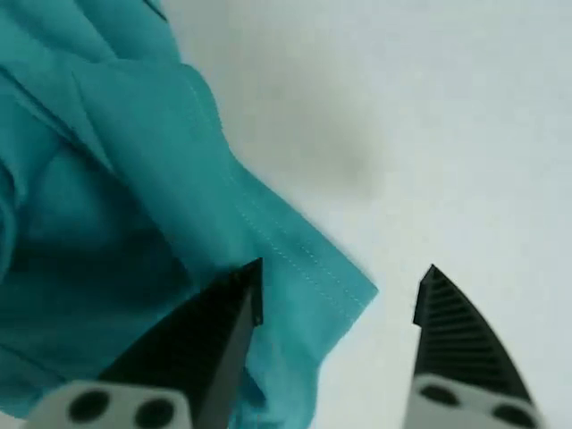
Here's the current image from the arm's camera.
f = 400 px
1. What distance is the spot at pixel [261, 239] from the camera at? Measure in cm. Number only.
14.5
2. Give me the depth of the spot at pixel [366, 189]. Measure in cm. Number only.
15.7
3. Work out how far the spot at pixel [419, 121] is from the camera's viewpoint. Measure in cm. Number only.
15.9
4. From the camera's viewpoint, is the spot at pixel [405, 293] closer in than the spot at pixel [147, 41]? (Y/N)
N
5. The spot at pixel [405, 293] and the spot at pixel [218, 58]: distance? Measure in cm. Number only.
11.4
6. What's the z-distance of the spot at pixel [218, 58] from the camera? Measure in cm. Number only.
14.4
7. how far away is the spot at pixel [366, 189] from the spot at pixel [261, 239]
Measure in cm. Number only.
4.6
